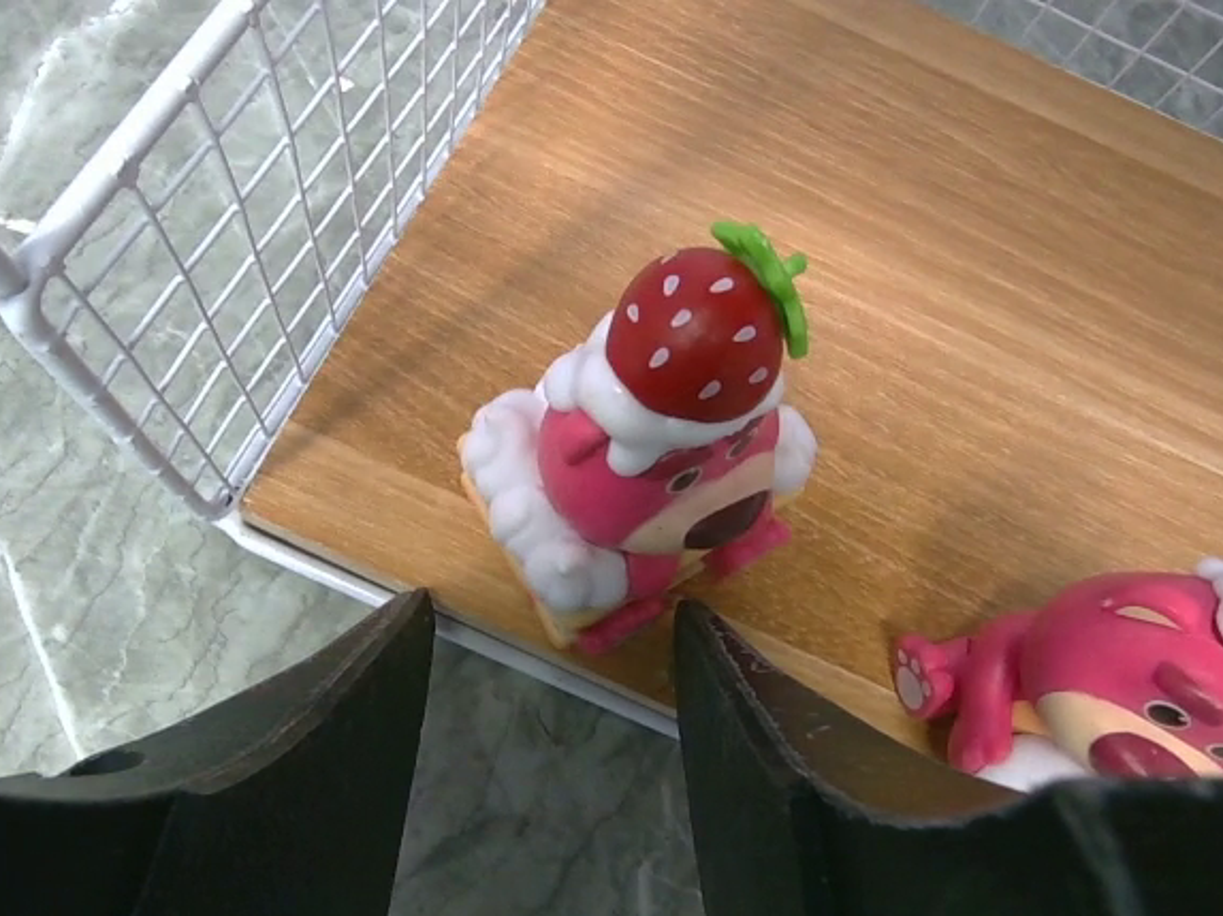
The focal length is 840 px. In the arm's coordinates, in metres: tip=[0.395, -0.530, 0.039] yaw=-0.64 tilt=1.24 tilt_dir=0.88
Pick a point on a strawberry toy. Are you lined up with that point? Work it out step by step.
Strawberry toy: at (652, 460)
Where the gripper would land if lowered straight down: (550, 617)
Offset right in the picture ≈ 0.007 m
Offset up in the picture ≈ 0.009 m
Picture right, in the arm's axes = (cos(yaw), sin(yaw)) = (cos(-0.64), sin(-0.64)) = (0.802, -0.597)
Picture up, in the arm's axes = (-sin(yaw), cos(yaw)) = (0.597, 0.802)
Move = offset right × picture right + offset up × picture up = 0.007 × (0.802, -0.597) + 0.009 × (0.597, 0.802) = (0.011, 0.003) m
Target = tip + move = (0.395, -0.530) + (0.011, 0.003) = (0.406, -0.527) m
Distance to move = √(0.011² + 0.003²) = 0.011 m
Lined up (within 0.02 m)? 0.011 < 0.02, so yes
